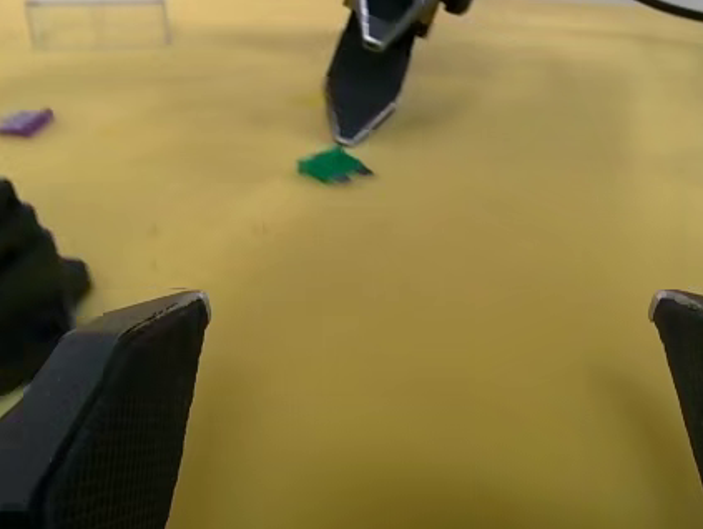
I need the actual distance from the spot at pixel (17, 135) to the spot at pixel (138, 488), not the on-screen one. Use millimeters. Tell me briefly.
~197 mm
Where along the depth axis is the spot at pixel (163, 243), counting from the camera, in millimeters? Tell me briefly.
Its depth is about 175 mm.
Estimate the distance that separates the spot at pixel (47, 336) and the spot at pixel (163, 243). Use millimeters. Tell me briefly.
Approximately 43 mm.
which one closer to camera, the spot at pixel (75, 501) or the spot at pixel (391, 22)? Tell me briefly.
The nearer one is the spot at pixel (75, 501).
